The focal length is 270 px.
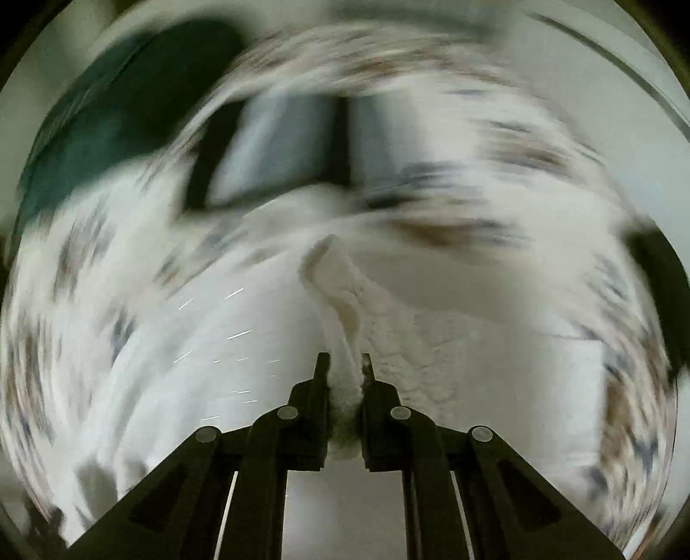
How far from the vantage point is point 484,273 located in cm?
19.3

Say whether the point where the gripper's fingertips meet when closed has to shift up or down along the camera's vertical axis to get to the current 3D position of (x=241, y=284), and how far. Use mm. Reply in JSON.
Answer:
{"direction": "up", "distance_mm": 40}

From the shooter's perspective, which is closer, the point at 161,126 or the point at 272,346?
the point at 272,346

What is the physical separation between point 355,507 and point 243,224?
0.240 m

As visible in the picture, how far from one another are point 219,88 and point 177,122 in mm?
100

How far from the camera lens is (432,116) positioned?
26.9 centimetres

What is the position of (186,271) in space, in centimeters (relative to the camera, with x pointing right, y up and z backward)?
(-14.1, 1.5, -19.2)

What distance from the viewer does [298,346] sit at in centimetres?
17.6

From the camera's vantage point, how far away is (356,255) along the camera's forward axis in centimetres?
19.6

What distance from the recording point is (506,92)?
318mm

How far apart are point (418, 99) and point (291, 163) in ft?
0.713

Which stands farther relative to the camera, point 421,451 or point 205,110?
point 205,110

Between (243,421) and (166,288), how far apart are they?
131 mm

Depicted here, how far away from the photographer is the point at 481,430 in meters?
0.067

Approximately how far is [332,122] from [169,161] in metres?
0.214

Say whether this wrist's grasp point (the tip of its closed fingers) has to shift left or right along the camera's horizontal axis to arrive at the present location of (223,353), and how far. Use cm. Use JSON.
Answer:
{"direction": "left", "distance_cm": 9.5}

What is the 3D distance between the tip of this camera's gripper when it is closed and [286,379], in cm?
6.5

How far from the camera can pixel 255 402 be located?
0.161 meters

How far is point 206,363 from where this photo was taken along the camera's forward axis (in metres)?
0.168

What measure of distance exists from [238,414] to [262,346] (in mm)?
54

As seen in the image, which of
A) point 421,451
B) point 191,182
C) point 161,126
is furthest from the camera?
point 161,126

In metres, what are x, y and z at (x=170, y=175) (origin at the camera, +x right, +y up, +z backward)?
(-0.216, 0.136, -0.235)

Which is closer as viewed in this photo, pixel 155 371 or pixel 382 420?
pixel 382 420

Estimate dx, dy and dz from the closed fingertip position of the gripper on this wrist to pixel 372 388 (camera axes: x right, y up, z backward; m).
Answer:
(0.007, -0.001, 0.036)

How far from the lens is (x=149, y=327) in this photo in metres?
0.173

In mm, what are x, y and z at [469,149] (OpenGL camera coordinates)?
(136, 161, -247)

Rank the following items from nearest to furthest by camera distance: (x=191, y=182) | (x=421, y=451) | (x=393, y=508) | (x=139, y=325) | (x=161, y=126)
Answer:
(x=421, y=451) → (x=393, y=508) → (x=139, y=325) → (x=191, y=182) → (x=161, y=126)
